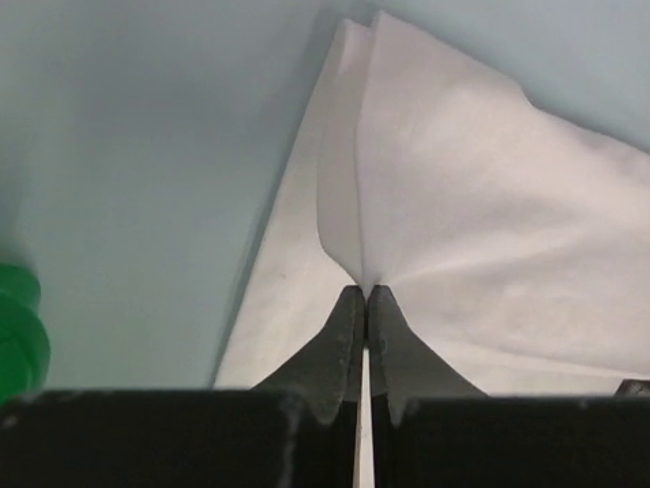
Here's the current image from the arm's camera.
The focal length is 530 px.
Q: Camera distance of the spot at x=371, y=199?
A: 0.198 metres
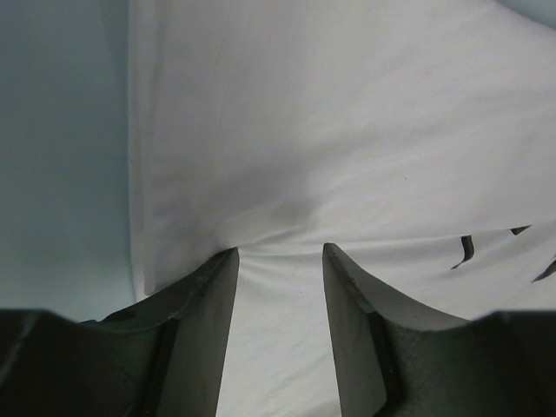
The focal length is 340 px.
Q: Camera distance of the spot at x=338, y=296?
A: 0.114 metres
